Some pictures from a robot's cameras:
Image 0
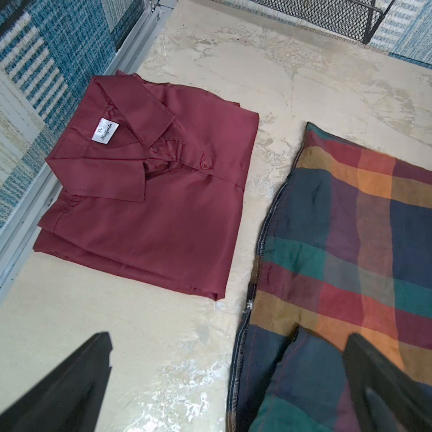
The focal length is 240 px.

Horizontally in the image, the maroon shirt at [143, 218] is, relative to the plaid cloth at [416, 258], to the left.
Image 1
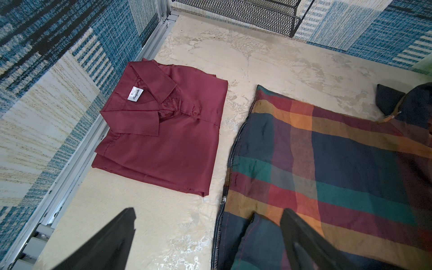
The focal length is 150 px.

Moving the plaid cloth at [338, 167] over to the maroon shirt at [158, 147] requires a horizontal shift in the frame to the left.
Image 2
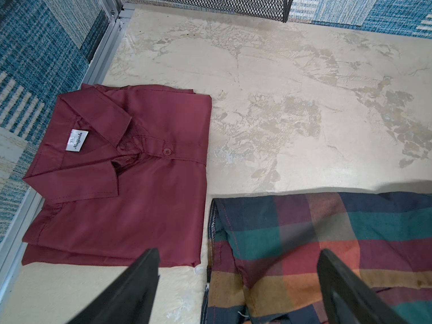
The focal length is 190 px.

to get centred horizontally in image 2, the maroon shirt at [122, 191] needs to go right.
